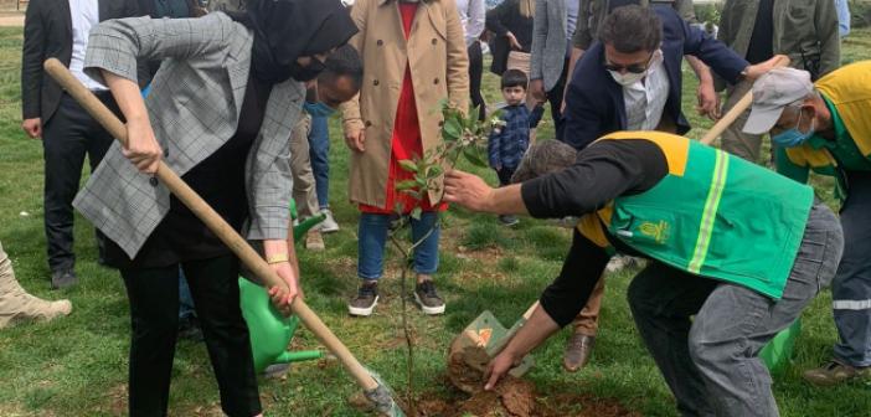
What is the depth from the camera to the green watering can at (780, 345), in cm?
374.8
